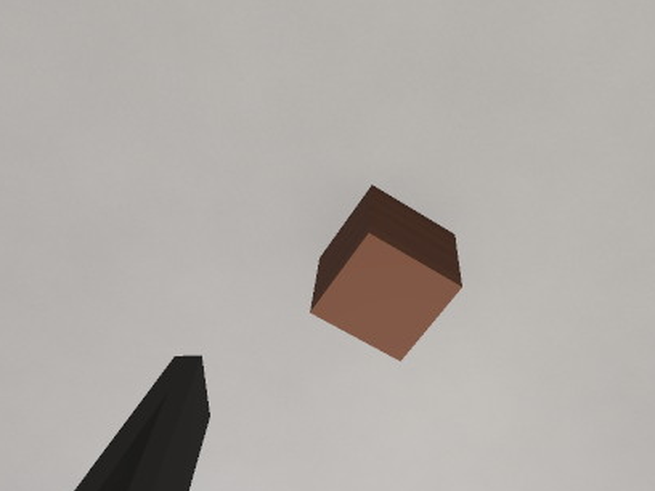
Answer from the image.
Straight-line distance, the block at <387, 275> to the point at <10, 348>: 105mm.
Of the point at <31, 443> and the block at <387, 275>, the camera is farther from the point at <31, 443>.
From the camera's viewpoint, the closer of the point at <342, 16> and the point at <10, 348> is the point at <342, 16>.
